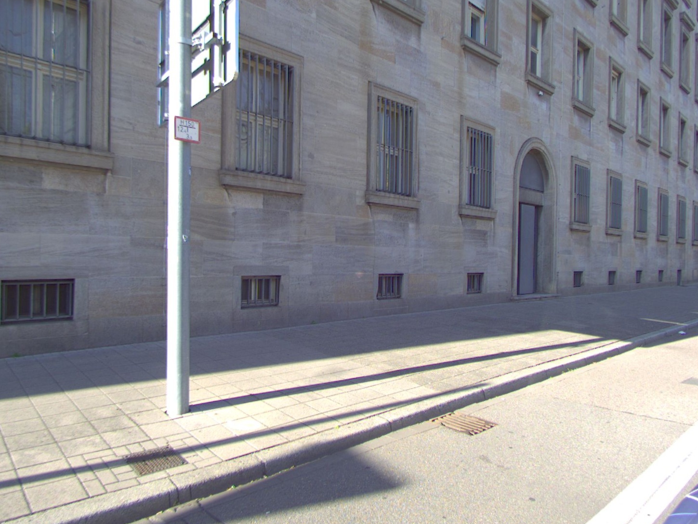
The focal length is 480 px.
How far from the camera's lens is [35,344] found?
5715 mm

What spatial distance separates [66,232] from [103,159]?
1050 mm

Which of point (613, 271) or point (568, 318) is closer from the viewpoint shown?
point (568, 318)

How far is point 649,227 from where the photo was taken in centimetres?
2209

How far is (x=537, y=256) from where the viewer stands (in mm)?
16086

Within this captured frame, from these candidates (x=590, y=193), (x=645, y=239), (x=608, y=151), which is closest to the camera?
(x=590, y=193)

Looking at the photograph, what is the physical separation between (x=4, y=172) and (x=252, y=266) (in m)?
3.69

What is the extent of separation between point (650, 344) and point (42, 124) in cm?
1051

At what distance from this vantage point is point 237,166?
7665 millimetres

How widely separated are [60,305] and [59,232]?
93 centimetres

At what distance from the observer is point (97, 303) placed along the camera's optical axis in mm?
6259

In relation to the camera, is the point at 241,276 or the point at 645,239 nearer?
the point at 241,276

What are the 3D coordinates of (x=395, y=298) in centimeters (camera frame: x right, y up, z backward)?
(99, -77, -1050)

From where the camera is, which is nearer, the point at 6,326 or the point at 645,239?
the point at 6,326

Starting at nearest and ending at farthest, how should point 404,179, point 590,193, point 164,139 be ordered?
1. point 164,139
2. point 404,179
3. point 590,193

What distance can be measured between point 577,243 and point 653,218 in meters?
8.54

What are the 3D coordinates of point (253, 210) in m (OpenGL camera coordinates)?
(-1.62, 0.83, -7.94)

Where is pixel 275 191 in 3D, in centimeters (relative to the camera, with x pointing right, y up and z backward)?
(-128, 118, -819)

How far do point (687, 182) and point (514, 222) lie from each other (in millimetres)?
18781

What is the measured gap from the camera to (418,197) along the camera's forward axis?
35.5ft

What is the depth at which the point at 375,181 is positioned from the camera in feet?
32.6

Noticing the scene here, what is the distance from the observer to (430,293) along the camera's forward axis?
1137 centimetres

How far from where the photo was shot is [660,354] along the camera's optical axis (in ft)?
26.4
